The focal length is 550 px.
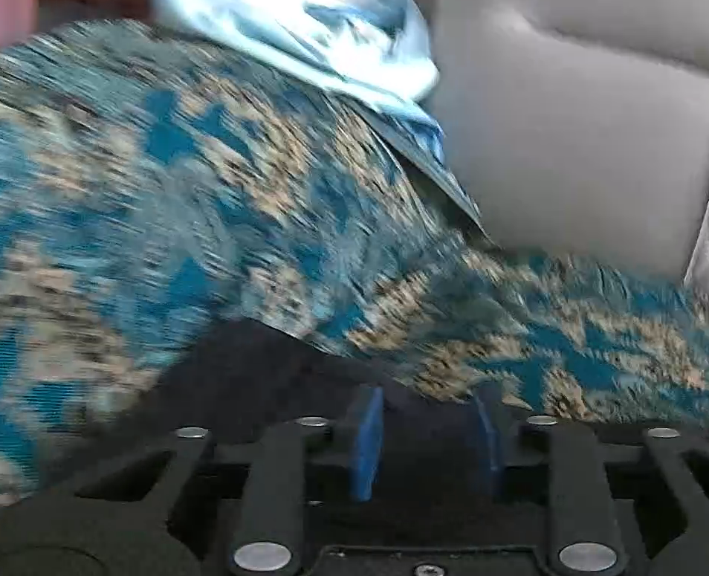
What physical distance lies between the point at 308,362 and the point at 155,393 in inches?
3.03

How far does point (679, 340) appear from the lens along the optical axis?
390 millimetres

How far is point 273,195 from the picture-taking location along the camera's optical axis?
347 millimetres

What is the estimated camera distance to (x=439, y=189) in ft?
1.704

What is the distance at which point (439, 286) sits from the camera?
449 millimetres

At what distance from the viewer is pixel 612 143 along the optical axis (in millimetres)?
476

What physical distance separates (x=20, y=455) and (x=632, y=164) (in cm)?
52.0

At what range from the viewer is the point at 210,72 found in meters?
0.396

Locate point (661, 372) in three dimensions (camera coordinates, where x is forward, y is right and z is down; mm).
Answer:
(341, 211, 62)

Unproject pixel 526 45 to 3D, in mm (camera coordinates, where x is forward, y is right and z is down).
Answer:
(516, 174, -252)

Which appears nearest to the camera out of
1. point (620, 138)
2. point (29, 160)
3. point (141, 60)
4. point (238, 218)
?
point (29, 160)

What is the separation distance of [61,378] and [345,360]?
140mm

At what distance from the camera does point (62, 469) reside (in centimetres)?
19.4

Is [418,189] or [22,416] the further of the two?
[418,189]

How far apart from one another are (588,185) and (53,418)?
477 mm

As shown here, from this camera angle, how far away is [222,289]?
0.289m

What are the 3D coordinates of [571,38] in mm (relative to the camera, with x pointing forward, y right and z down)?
(510, 224, -264)

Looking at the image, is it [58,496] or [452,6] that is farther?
[452,6]

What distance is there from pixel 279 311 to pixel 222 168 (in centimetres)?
9.4

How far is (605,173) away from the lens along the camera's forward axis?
48.1 centimetres

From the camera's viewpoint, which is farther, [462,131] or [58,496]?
[462,131]

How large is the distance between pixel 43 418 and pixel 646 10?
60.4 cm

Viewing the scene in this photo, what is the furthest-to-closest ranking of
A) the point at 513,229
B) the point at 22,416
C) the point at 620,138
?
the point at 513,229
the point at 620,138
the point at 22,416
